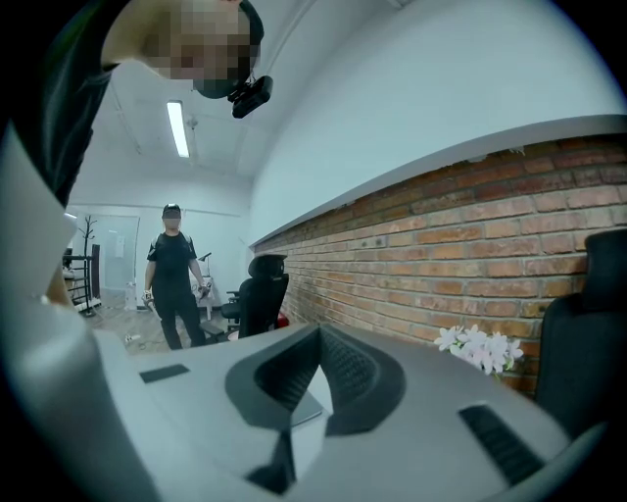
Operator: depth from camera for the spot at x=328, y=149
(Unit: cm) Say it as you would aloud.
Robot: seventy-seven centimetres
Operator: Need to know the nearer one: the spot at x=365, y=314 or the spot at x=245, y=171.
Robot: the spot at x=365, y=314
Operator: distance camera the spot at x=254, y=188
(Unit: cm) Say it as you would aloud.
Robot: three hundred three centimetres
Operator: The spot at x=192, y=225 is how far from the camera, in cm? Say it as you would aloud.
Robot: two hundred fifty-eight centimetres
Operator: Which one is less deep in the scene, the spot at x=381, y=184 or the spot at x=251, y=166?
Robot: the spot at x=381, y=184
